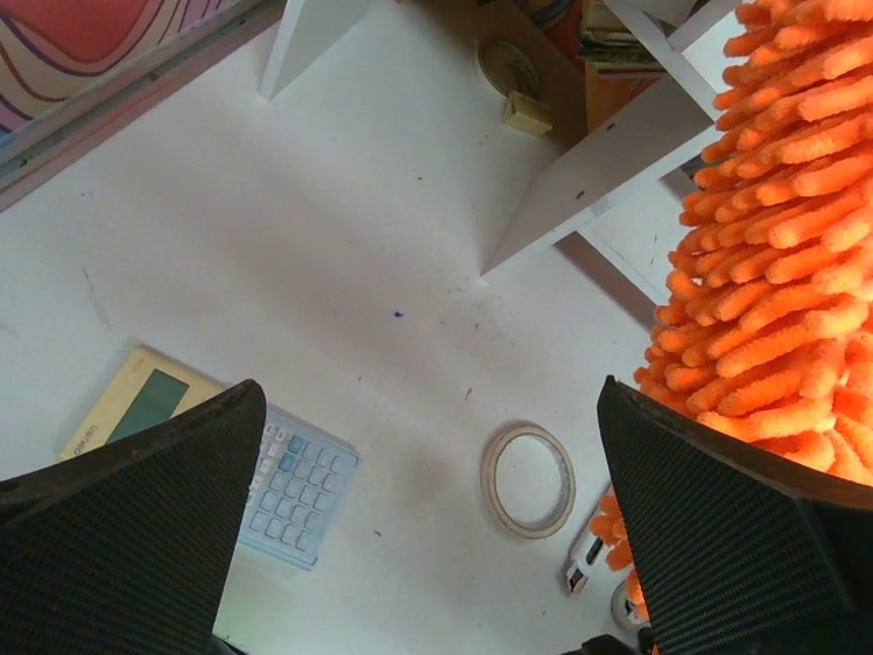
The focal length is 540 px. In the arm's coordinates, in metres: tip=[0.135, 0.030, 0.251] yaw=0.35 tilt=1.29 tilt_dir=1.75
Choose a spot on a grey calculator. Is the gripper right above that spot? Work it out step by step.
Grey calculator: pixel (304, 470)
Spot straight below the gripper: (247, 471)
Gap right in the image ~ 0.034 m
Gap up in the image ~ 0.002 m
Image right, in the arm's axes = (cos(yaw), sin(yaw)) = (cos(0.35), sin(0.35)) = (0.939, 0.343)
Image up, in the arm's axes = (-sin(yaw), cos(yaw)) = (-0.343, 0.939)
Move = gap right * image right + gap up * image up = 0.034 * (0.939, 0.343) + 0.002 * (-0.343, 0.939) = (0.031, 0.014) m
New position = tip + move = (0.135, 0.030) + (0.031, 0.014) = (0.166, 0.044) m
Distance to move = sqrt(0.031**2 + 0.014**2) = 0.034 m
Lined up (within 0.02 m)? 0.034 >= 0.02, so no
